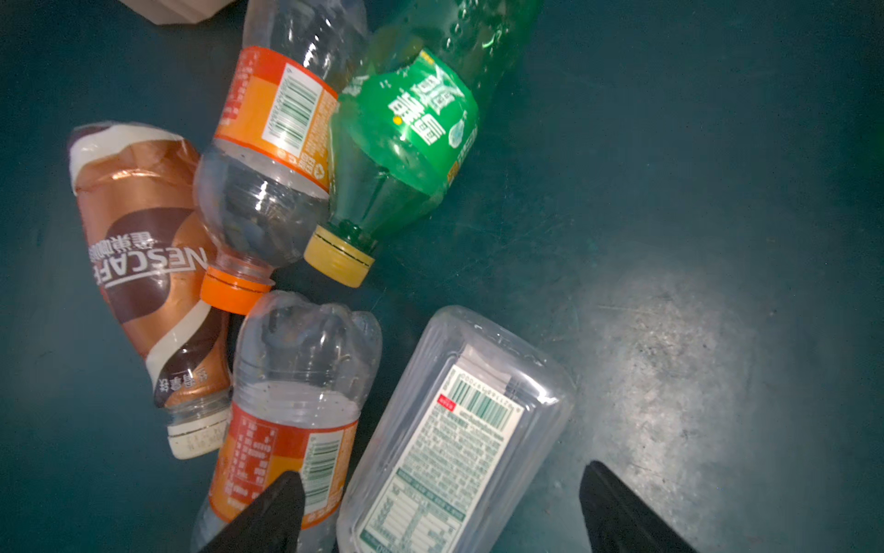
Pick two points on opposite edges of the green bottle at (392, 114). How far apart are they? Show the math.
Real size ~ 5.6 cm
Opposite edges: (344, 89), (466, 154)
Size in pixels = sqrt((466 - 344)**2 + (154 - 89)**2) = 138 px
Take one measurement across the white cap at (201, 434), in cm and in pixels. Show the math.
Real size ~ 1.7 cm
Opposite edges: (197, 419), (207, 452)
Size in pixels = sqrt((207 - 197)**2 + (452 - 419)**2) = 34 px
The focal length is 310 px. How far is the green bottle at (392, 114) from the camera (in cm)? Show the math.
Depth = focal length * real size / size in pixels = 310 * 5.6 / 138 = 12.6 cm
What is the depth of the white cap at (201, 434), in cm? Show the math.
Depth = focal length * real size / size in pixels = 310 * 1.7 / 34 = 15.5 cm
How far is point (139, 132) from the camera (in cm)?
14.8
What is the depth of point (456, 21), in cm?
12.3
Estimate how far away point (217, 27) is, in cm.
22.1
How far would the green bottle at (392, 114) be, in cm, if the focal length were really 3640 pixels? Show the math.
Depth = focal length * real size / size in pixels = 3640 * 5.6 / 138 = 147.7 cm
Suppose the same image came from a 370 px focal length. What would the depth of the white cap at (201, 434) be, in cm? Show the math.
Depth = focal length * real size / size in pixels = 370 * 1.7 / 34 = 18.5 cm
